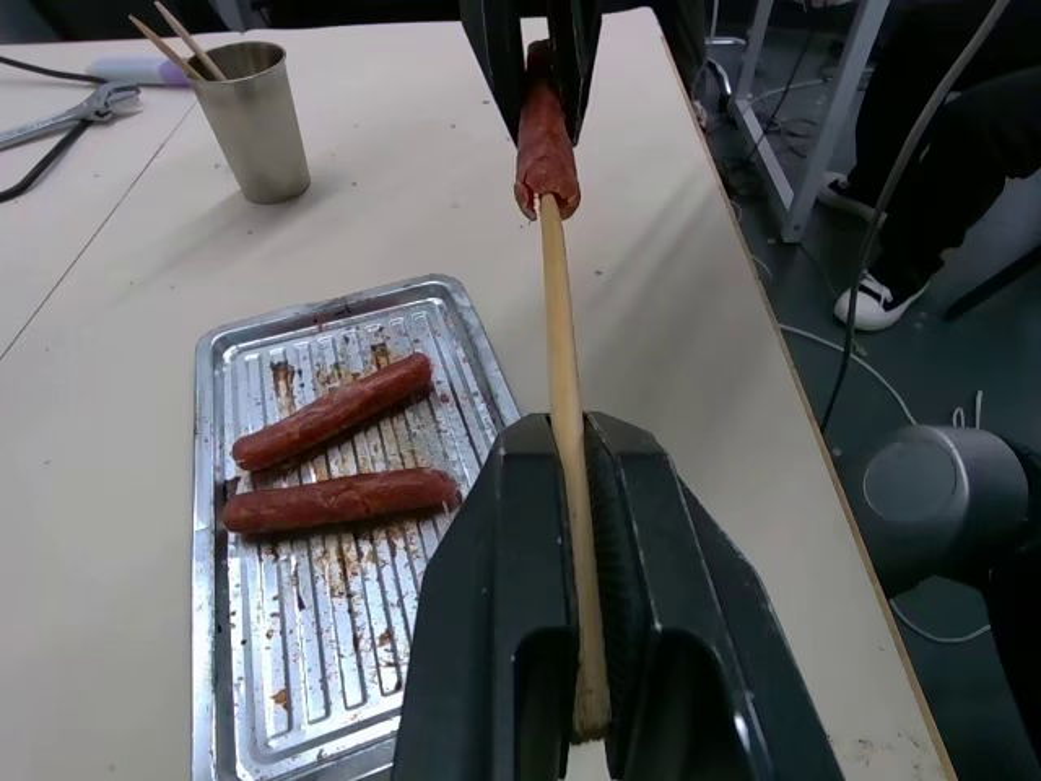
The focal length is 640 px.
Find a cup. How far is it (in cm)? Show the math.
Pixel: (251, 113)
Edges: (233, 45), (264, 201)
Apparent size = √((264 - 233)² + (201 - 45)²) = 159 px
True size ≈ 9.9 cm
Distance = focal length × true size / apparent size = 640 × 9.9 / 159 = 39.8 cm
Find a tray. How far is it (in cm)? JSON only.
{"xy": [301, 619], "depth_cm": 22.4}
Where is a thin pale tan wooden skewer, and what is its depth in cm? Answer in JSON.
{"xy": [212, 65], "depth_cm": 39.4}
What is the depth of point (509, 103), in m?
0.172
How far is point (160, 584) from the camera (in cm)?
23.9
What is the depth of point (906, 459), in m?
0.378
